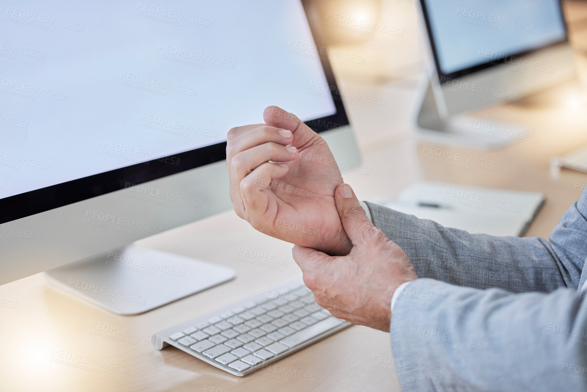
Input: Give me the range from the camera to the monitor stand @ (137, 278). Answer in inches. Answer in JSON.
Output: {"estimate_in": 37.7}
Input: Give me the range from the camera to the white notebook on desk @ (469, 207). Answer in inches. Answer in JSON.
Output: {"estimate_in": 44.9}
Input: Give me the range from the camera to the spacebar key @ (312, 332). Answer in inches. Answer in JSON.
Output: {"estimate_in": 33.1}
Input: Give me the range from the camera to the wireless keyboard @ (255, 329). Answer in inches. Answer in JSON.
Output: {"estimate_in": 33.1}
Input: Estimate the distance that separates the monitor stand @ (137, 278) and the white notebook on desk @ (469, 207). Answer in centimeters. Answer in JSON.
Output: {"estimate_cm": 51.6}
